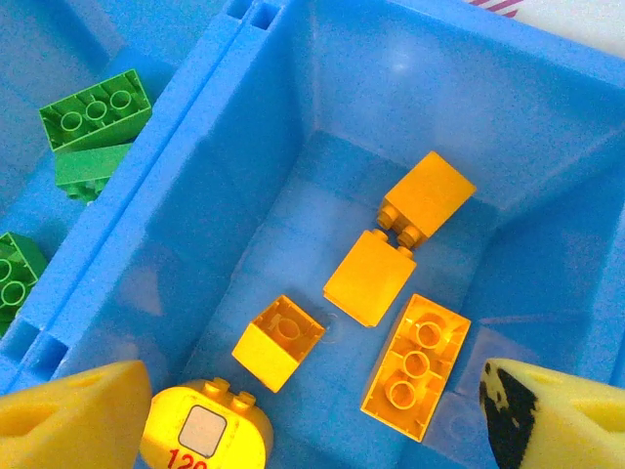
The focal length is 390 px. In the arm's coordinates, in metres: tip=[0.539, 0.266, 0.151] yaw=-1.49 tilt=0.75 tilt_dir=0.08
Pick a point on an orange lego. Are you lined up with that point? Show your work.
Orange lego: pixel (433, 191)
Where the gripper would land, going straight down: (313, 364)
Error right in the picture ~ 0.064 m
Error up in the picture ~ 0.087 m
Picture right, in the arm's axes = (cos(yaw), sin(yaw)) = (cos(-1.49), sin(-1.49)) = (0.081, -0.997)
Picture up, in the arm's axes = (-sin(yaw), cos(yaw)) = (0.997, 0.081)
Move = error right * picture right + error up * picture up = 0.064 * (0.081, -0.997) + 0.087 * (0.997, 0.081) = (0.092, -0.057) m
Goal = tip + move = (0.539, 0.266) + (0.092, -0.057) = (0.631, 0.209) m
Distance to move = sqrt(0.092**2 + (-0.057)**2) = 0.108 m
Lined up (within 0.02 m)? 0.108 >= 0.02, so no
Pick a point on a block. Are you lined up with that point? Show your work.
Block: pixel (422, 349)
Where the gripper would land, going straight down: (313, 364)
Error right in the picture ~ 0.057 m
Error up in the picture ~ 0.007 m
Picture right, in the arm's axes = (cos(yaw), sin(yaw)) = (cos(-1.49), sin(-1.49)) = (0.081, -0.997)
Picture up, in the arm's axes = (-sin(yaw), cos(yaw)) = (0.997, 0.081)
Move = error right * picture right + error up * picture up = 0.057 * (0.081, -0.997) + 0.007 * (0.997, 0.081) = (0.012, -0.056) m
Goal = tip + move = (0.539, 0.266) + (0.012, -0.056) = (0.551, 0.210) m
Distance to move = sqrt(0.012**2 + (-0.056)**2) = 0.057 m
Lined up (within 0.02 m)? 0.057 >= 0.02, so no
